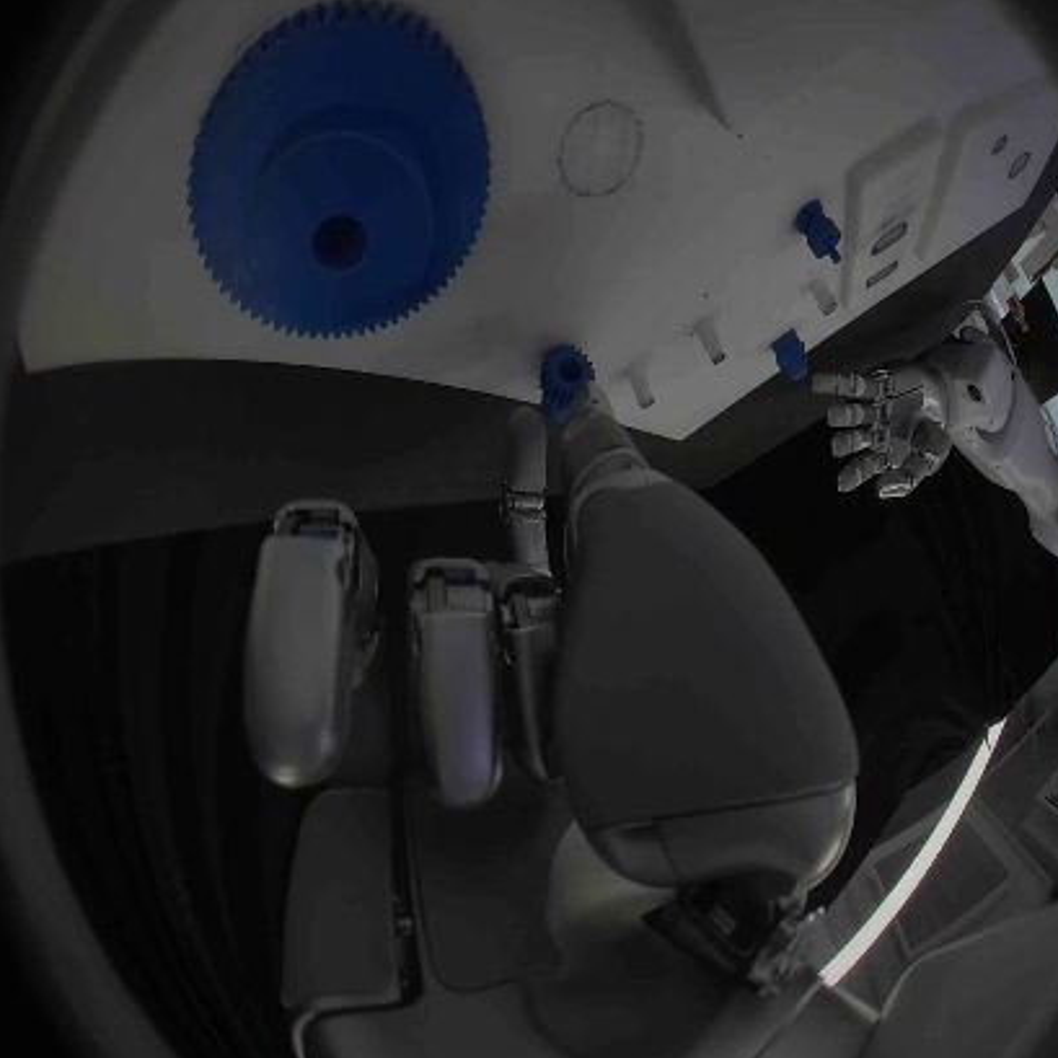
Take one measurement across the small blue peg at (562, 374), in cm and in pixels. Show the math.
Actual size ≈ 2.3 cm
Edge pixels: (544, 401), (581, 349)
Size in the image = √((581 − 544)² + (401 − 349)²) = 64 px
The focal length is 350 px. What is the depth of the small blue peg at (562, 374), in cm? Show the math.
Distance from the camera = focal length × actual size / size in the image = 350 × 2.3 / 64 = 12.6 cm
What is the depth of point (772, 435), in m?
0.483
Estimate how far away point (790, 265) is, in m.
0.135
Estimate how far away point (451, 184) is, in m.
0.055
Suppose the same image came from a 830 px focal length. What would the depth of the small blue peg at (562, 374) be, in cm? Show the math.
Distance from the camera = focal length × actual size / size in the image = 830 × 2.3 / 64 = 29.8 cm
